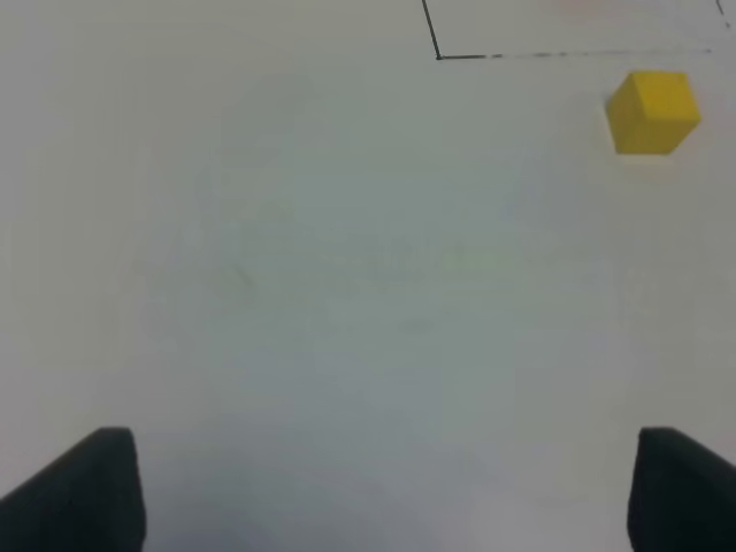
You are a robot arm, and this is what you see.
What's nearer the camera in this picture, the spot at pixel (17, 239) or the spot at pixel (266, 106)?
Answer:
the spot at pixel (17, 239)
Give me the depth of the yellow block near (652, 112).
Answer:
around 45 centimetres
How far does the camera sit from the spot at pixel (50, 62)?
Answer:
around 44 centimetres
In this photo, does the spot at pixel (442, 137) lie less than 19 centimetres from the point the shot was taken from? Return a boolean.
Answer:
false
The spot at pixel (671, 81) is how far from the camera?
Answer:
around 46 centimetres
I'd like the distance from the camera to the spot at pixel (278, 330).
Answer:
around 38 centimetres
